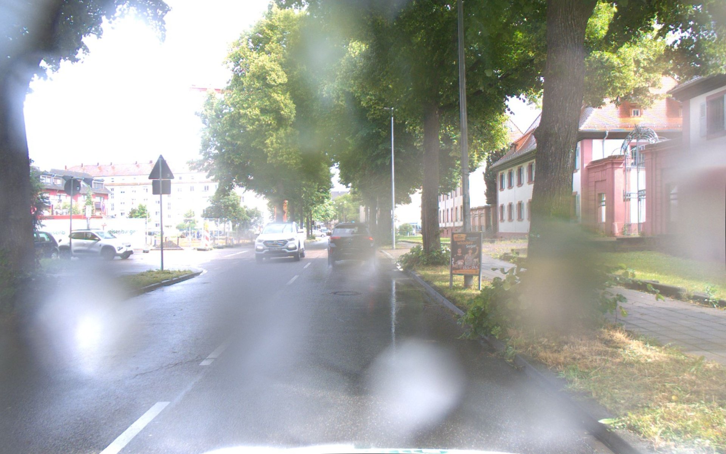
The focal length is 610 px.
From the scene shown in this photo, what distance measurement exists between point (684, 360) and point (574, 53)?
3696 millimetres

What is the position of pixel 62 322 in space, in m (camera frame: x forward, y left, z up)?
(10.44, 5.24, -1.61)

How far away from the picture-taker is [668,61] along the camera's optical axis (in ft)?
35.1

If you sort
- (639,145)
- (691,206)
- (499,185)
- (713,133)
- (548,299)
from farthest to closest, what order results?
(499,185) > (639,145) > (691,206) > (713,133) > (548,299)

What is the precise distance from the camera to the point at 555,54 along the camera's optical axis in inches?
303

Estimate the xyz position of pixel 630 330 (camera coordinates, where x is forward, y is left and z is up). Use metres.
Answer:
(7.70, -3.30, -1.29)

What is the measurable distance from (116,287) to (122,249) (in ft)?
57.1

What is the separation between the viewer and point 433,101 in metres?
19.1

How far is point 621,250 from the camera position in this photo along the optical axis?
2674 centimetres

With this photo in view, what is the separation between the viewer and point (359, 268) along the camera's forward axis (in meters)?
21.6

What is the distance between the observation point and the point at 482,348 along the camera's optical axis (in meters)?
7.90

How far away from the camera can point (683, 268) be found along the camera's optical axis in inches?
695

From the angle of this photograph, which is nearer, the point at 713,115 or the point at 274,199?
the point at 713,115

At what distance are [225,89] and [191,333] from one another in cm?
4203

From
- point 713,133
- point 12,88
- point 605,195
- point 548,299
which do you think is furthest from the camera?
point 605,195

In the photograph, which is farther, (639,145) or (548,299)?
(639,145)

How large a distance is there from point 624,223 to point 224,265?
2309cm

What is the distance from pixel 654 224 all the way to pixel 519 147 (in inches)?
1072

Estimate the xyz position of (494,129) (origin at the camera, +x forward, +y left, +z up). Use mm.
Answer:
(24847, -5100, 3626)

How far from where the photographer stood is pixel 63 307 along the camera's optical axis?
10299mm

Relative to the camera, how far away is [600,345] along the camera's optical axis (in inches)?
260

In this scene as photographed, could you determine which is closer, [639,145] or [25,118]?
[25,118]

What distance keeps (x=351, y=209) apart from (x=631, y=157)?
2516cm
